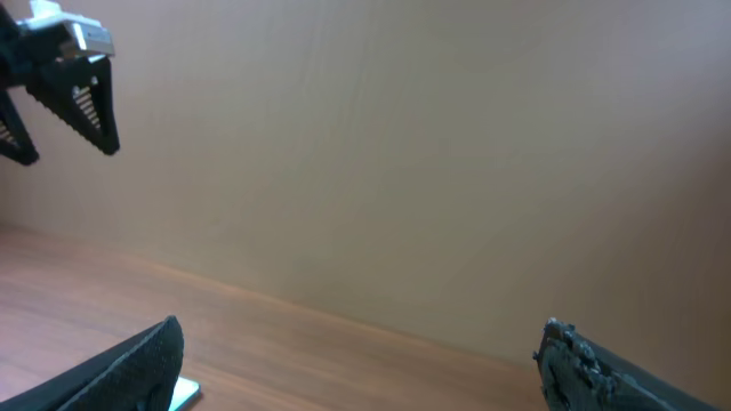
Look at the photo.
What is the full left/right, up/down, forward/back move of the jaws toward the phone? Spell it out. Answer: Left: twenty centimetres / down: twenty-nine centimetres / forward: twenty-two centimetres.
